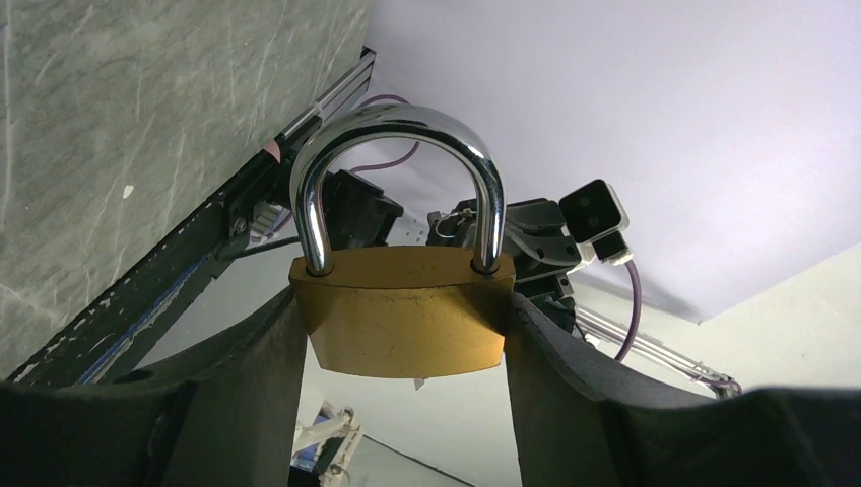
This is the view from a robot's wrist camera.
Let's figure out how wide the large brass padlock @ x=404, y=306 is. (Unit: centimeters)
5.4

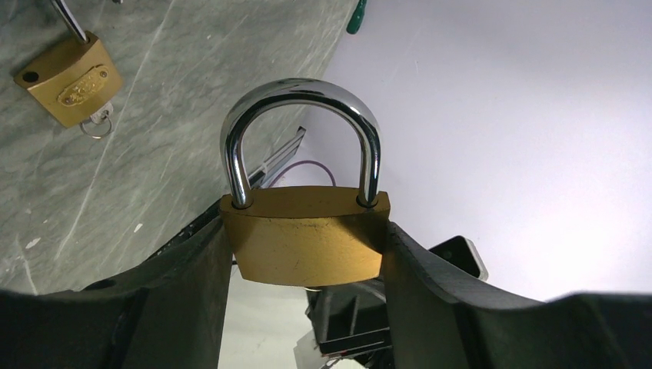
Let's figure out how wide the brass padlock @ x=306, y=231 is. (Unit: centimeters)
5.3

